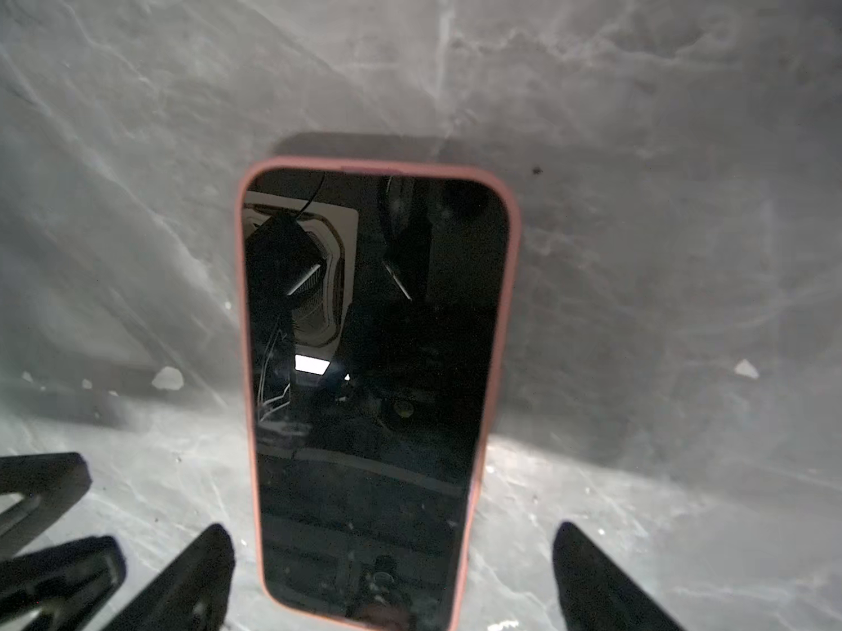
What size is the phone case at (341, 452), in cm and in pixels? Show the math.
True size ≈ 15.5 cm
Edges: (316, 617), (388, 161)
Apparent size = √((388 − 316)² + (617 − 161)²) = 462 px
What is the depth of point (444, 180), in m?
0.095
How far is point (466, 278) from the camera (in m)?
0.101
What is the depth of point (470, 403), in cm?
11.1
